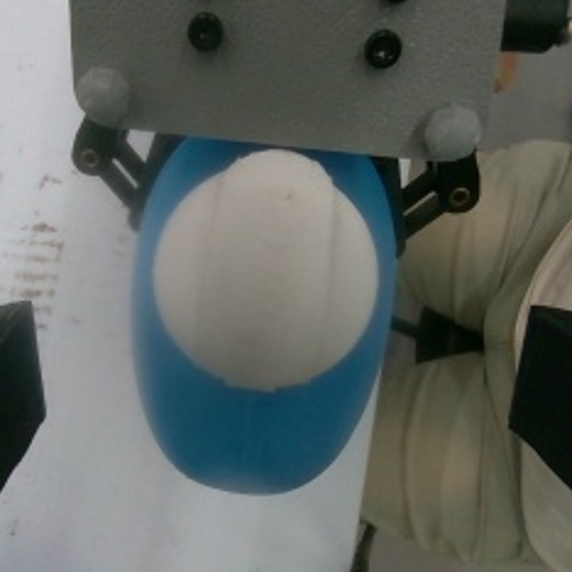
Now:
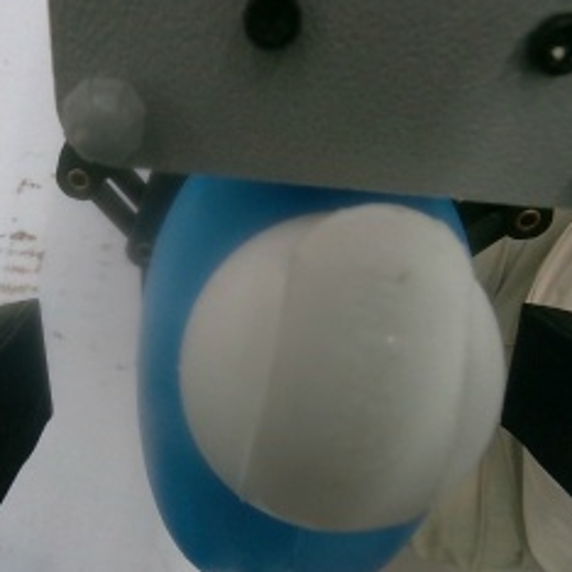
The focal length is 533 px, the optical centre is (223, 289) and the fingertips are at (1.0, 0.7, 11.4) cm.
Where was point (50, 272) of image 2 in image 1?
[68, 262]
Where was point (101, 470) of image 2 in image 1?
[114, 451]
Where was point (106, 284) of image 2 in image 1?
[120, 272]
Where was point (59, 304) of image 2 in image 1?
[77, 292]
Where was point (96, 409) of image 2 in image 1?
[110, 393]
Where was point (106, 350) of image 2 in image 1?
[119, 335]
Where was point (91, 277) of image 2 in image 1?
[106, 266]
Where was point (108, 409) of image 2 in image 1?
[121, 393]
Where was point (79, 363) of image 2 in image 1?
[96, 347]
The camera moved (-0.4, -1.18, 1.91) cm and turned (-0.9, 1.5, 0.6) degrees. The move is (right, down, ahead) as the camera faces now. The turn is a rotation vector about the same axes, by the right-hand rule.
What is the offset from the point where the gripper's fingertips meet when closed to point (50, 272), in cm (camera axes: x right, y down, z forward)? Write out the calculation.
Match in image 1: (68, 262)
Lens distortion: small
Without the rotation = (68, 262) rotated by (0.9, -1.5, -0.6) degrees = (52, 255)
Disparity in y = 255 - 272 = -17 px
Pixels from centre = 255 - 289 = -34 px
Depth = (focal length * move down - pixels from centre * move ahead) / disparity = (533 * (-1.18) - (-34) * 1.91) / (-17) = (-628.94 - (-64.94)) / (-17) = -564 / (-17) = 33.2 cm
Right of the camera = (x - centre x) * depth / focal length = (50 - 223) * 33.2 / 533 = -10.8 cm
Down from the camera = (y - centre y) * depth / focal length = (272 - 289) * 33.2 / 533 = -1.1 cm
From the fingertips = (right, down, depth) - fingertips = (-10.8, -1.1, 33.2) - (1.0, 0.7, 11.4) = (-11.8, -1.8, 21.8) cm
If I closed now, would that point be between the fingertips? no
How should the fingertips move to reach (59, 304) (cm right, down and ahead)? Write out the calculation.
Match in image 1: (77, 292)
Lens distortion: small
Without the rotation = (77, 292) rotated by (0.9, -1.5, -0.6) degrees = (62, 285)
Disparity in y = 285 - 304 = -19 px
Pixels from centre = 285 - 289 = -4 px
Depth = (focal length * move down - pixels from centre * move ahead) / disparity = (533 * (-1.18) - (-4) * 1.91) / (-19) = (-628.94 - (-7.64)) / (-19) = -621.3 / (-19) = 32.7 cm
Right of the camera = (x - centre x) * depth / focal length = (59 - 223) * 32.7 / 533 = -10.1 cm
Down from the camera = (y - centre y) * depth / focal length = (304 - 289) * 32.7 / 533 = 0.9 cm
From the fingertips = (right, down, depth) - fingertips = (-10.1, 0.9, 32.7) - (1.0, 0.7, 11.4) = (-11.1, 0.2, 21.3) cm
If I closed now, would that point be between the fingertips? no
